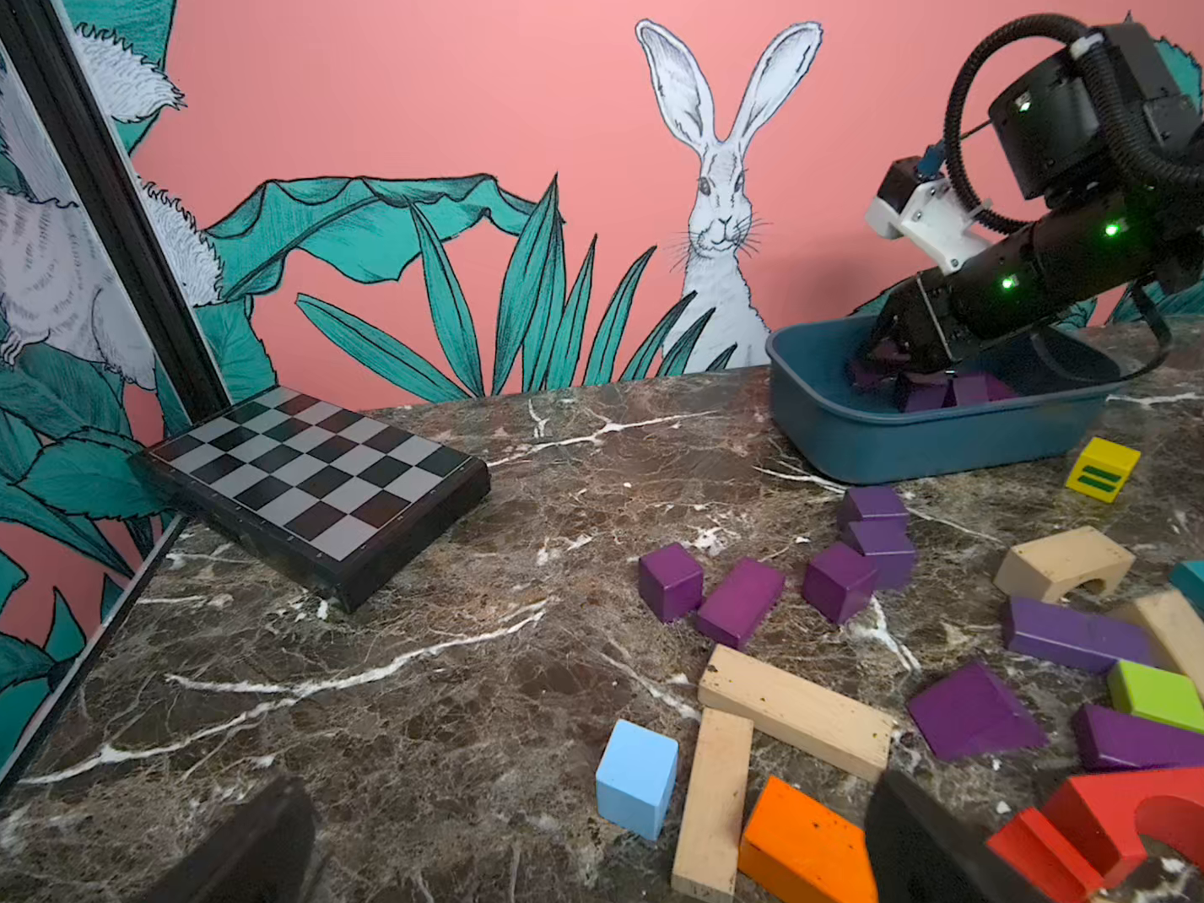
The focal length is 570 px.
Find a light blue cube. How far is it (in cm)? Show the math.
Position in the image: (636, 779)
Edge pixels: (598, 766), (671, 793)
Apparent size = √((671 − 598)² + (793 − 766)²) = 78 px
Physical size ≈ 3.2 cm
Distance = focal length × physical size ÷ apparent size = 570 × 3.2 ÷ 78 = 23.4 cm
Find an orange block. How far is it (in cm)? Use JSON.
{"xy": [807, 857], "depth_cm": 21.5}
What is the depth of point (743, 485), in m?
0.446
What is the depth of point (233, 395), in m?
0.592
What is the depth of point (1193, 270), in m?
0.308
